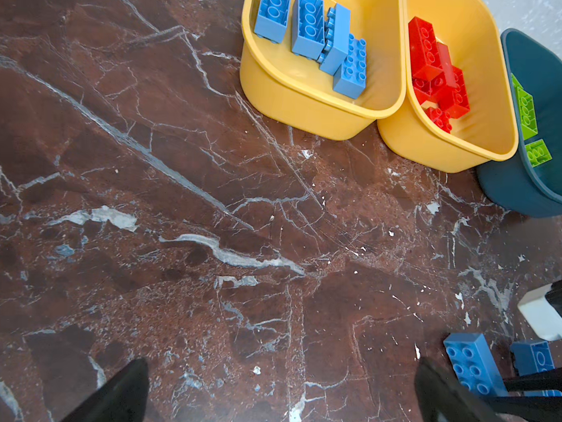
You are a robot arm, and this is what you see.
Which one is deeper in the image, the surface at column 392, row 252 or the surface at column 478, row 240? the surface at column 478, row 240
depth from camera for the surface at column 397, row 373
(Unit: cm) 25.2 centimeters
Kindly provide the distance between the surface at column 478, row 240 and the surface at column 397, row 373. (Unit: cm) 19.9 centimeters
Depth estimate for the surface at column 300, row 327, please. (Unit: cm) 23.2 centimeters
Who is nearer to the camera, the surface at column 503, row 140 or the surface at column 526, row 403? the surface at column 526, row 403
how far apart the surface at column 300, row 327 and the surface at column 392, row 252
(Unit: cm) 12.9 centimeters
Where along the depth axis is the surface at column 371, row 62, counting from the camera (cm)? 32.3 centimeters
